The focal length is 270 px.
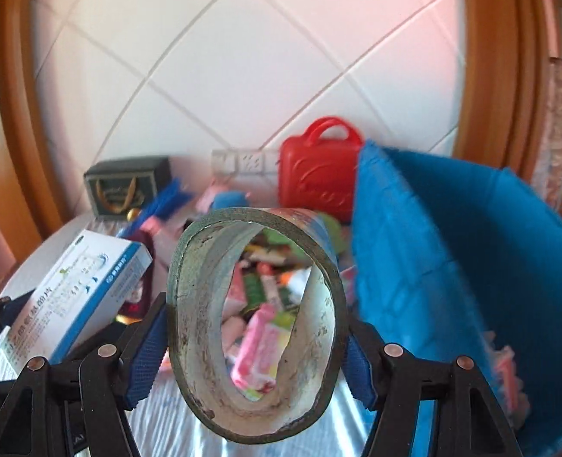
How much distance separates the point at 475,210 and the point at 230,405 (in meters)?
0.684

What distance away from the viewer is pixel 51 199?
0.683m

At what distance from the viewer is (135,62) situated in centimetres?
59.0

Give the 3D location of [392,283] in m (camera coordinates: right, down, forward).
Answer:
(0.131, 0.063, 0.286)

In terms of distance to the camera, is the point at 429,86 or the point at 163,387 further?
the point at 429,86

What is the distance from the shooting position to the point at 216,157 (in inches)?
31.16

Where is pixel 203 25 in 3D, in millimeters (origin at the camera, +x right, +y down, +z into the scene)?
(-199, -572, 564)

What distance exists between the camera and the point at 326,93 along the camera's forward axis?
28.24 inches

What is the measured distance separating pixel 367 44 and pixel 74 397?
2.953 feet

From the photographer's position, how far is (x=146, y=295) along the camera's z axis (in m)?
0.373

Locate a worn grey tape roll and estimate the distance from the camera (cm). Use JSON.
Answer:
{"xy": [251, 419], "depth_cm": 9.7}

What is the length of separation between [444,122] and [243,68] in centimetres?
71.6

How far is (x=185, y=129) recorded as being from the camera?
0.738 m

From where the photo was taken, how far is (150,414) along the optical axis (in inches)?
12.32

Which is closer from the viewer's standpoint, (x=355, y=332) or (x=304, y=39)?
(x=355, y=332)

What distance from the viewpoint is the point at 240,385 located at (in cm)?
33.8

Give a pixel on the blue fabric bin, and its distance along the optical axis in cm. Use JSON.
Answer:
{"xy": [449, 234], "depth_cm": 57.8}

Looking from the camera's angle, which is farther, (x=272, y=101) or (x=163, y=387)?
(x=272, y=101)

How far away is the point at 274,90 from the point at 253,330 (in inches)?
25.20
